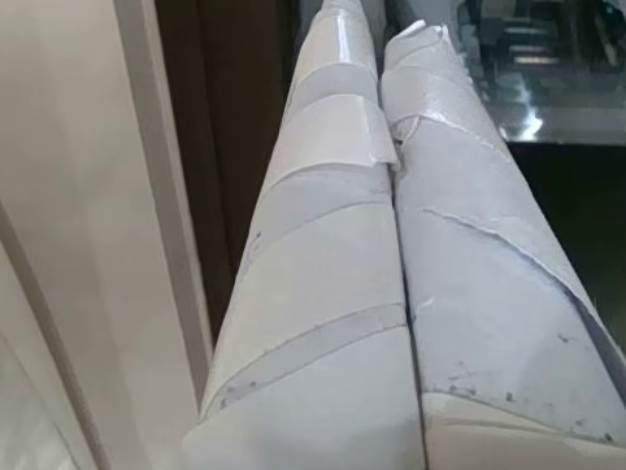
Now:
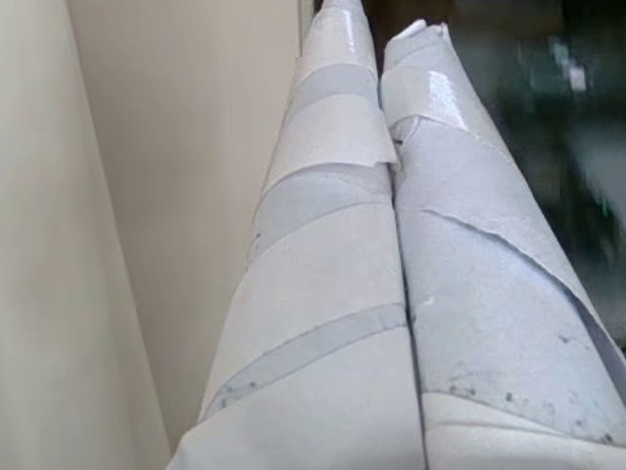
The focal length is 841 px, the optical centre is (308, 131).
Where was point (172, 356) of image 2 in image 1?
out of view
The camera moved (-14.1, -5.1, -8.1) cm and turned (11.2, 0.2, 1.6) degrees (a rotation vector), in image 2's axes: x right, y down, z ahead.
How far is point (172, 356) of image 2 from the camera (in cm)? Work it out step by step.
In image 1: out of view, so can't triangulate
Estimated depth ~ 72.3 cm
